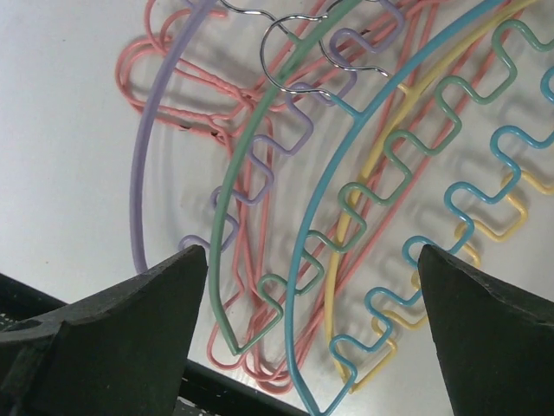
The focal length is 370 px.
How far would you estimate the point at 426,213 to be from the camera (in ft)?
0.895

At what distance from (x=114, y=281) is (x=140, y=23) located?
0.728ft

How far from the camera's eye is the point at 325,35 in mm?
269

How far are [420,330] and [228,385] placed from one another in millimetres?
181

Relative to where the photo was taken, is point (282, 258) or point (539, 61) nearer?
point (539, 61)

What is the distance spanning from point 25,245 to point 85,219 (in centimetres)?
7.3

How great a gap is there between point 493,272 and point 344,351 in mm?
136

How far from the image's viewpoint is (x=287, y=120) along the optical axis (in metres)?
0.289

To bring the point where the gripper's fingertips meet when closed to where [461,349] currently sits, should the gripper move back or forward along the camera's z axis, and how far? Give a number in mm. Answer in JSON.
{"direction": "back", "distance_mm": 48}

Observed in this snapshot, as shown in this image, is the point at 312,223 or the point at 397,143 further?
the point at 312,223

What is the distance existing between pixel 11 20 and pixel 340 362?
0.395 meters

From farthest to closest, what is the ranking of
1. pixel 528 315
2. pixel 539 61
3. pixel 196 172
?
pixel 196 172, pixel 539 61, pixel 528 315

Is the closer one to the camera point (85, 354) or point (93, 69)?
point (85, 354)

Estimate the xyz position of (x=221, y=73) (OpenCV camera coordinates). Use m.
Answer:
(-0.042, -0.105, 0.295)

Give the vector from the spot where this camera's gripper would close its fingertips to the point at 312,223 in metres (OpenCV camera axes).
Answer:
(0.015, -0.005, 0.150)

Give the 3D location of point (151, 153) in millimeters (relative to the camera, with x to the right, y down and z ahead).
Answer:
(-103, -45, 324)

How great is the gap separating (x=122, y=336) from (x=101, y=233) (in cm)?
29.0

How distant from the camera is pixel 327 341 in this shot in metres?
0.306

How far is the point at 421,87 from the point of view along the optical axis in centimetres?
25.3

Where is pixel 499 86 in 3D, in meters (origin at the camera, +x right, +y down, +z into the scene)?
(0.155, -0.085, 0.245)

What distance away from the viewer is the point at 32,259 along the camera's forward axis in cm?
37.6

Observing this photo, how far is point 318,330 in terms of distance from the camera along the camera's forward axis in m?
0.312

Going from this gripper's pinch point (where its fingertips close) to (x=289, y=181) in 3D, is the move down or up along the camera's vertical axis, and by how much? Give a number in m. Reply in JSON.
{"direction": "up", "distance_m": 0.038}

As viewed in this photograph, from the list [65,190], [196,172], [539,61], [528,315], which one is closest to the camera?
[528,315]

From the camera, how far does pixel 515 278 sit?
26.4 cm

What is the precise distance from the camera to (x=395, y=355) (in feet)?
0.983

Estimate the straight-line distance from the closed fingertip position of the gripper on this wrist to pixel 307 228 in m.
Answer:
0.125
